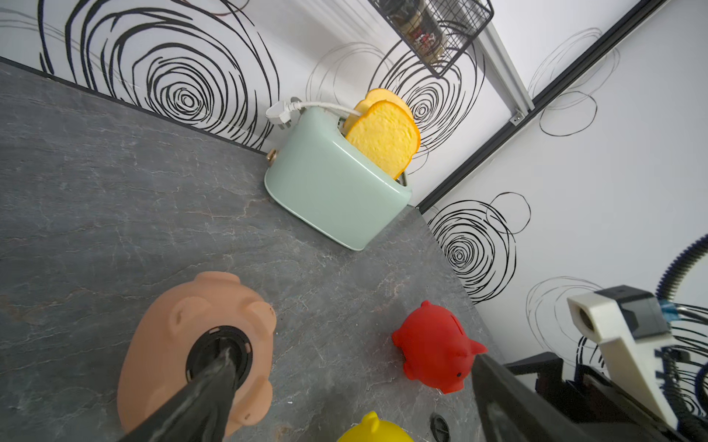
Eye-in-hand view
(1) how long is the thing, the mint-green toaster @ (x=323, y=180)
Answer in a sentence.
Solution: I'd guess 8.4in.
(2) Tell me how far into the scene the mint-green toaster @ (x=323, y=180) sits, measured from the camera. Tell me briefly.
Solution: Around 15.4in.
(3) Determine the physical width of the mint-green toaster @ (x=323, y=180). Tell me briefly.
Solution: Something like 5.9in.
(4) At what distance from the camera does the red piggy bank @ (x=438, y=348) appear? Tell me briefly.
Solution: Around 14.2in.
